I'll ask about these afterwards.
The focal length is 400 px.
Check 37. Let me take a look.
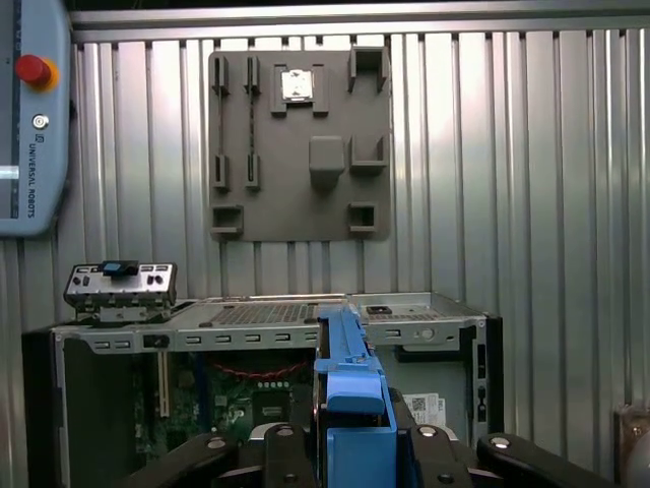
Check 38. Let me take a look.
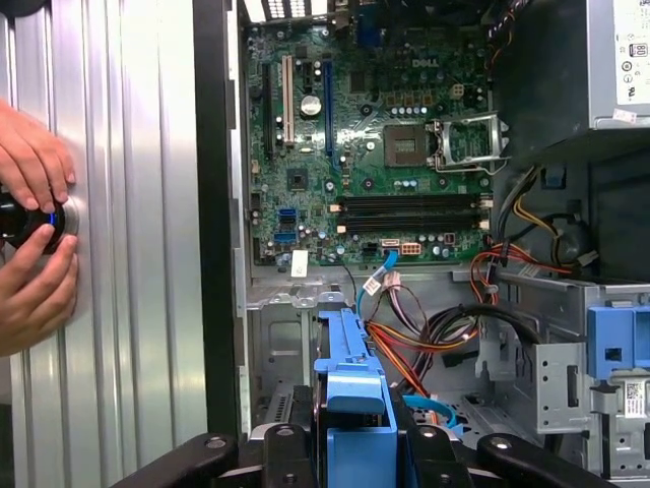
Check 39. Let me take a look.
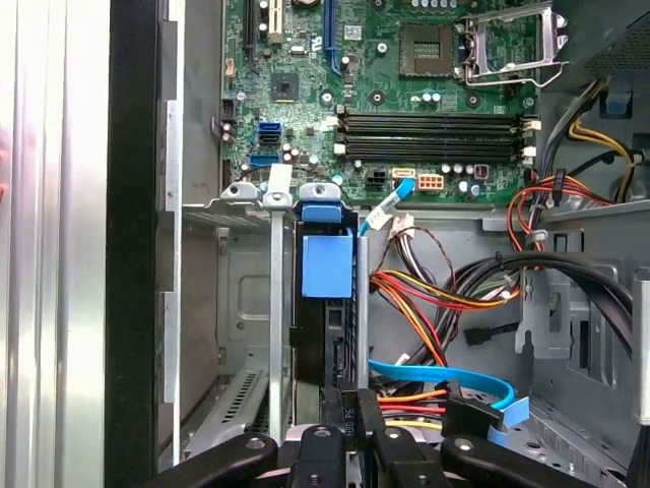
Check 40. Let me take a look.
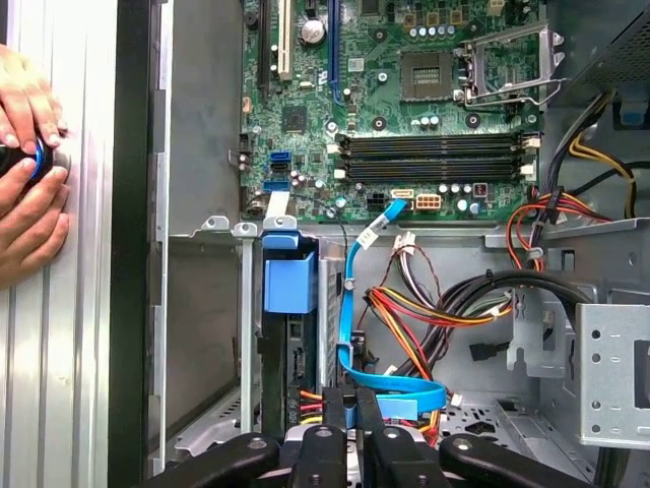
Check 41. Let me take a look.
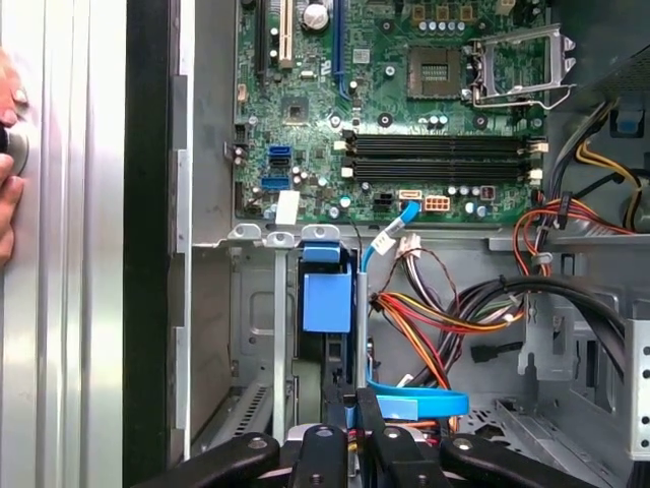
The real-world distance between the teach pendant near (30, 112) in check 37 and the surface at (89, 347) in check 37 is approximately 27.2cm.
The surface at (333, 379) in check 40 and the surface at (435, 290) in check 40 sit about 13.1cm from each other.
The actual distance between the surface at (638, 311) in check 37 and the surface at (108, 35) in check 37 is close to 71.0cm.
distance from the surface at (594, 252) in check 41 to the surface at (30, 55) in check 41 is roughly 47.0cm
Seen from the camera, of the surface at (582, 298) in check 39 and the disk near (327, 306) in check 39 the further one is the surface at (582, 298) in check 39.
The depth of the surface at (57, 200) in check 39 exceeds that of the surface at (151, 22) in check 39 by 17.4cm.
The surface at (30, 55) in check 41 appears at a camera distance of 34.7cm.
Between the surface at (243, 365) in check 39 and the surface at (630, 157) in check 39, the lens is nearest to the surface at (630, 157) in check 39.
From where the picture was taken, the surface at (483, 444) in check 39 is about 10.3cm away.
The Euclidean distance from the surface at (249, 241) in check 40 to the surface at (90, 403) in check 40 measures 31.2cm.
